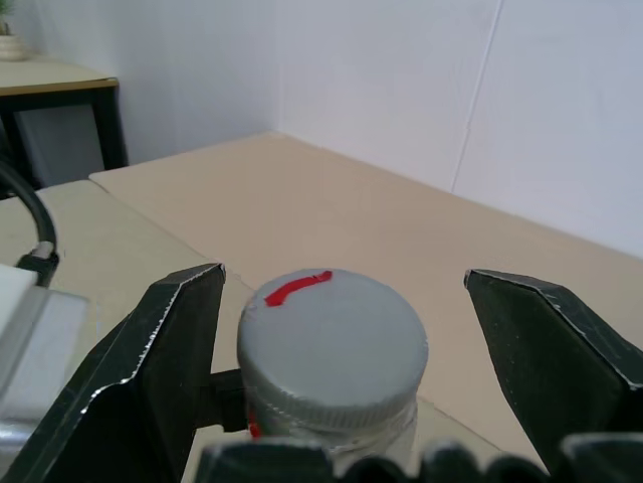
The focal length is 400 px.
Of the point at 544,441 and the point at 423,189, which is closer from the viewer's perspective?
the point at 544,441

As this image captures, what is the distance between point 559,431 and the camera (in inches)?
2.72

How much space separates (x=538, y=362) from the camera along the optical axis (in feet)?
0.24

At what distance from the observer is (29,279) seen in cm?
10.2

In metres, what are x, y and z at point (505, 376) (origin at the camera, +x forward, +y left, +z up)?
(0.084, -0.041, -0.029)

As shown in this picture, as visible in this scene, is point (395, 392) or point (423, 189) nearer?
point (395, 392)

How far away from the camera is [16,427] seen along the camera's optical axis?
0.270 feet

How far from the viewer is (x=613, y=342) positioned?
0.207 ft

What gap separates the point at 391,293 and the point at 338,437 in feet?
0.12

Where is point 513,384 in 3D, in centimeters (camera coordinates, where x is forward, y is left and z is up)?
(8.1, -4.1, -2.9)

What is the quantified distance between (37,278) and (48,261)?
1.2 centimetres

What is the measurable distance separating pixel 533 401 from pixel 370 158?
678mm

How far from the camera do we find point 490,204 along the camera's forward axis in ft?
2.04

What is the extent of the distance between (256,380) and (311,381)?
10 millimetres

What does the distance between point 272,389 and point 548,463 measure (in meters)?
0.05

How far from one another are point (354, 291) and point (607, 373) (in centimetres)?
4.9

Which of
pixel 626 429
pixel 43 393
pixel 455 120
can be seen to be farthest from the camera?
pixel 455 120

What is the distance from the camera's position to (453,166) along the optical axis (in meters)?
0.64

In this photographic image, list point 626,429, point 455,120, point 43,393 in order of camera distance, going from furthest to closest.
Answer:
point 455,120
point 43,393
point 626,429

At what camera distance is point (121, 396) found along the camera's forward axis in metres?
0.06

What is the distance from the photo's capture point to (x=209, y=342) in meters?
0.08

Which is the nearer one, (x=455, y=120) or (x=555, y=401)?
(x=555, y=401)

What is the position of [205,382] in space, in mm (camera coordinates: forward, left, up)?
(80, 22, -28)
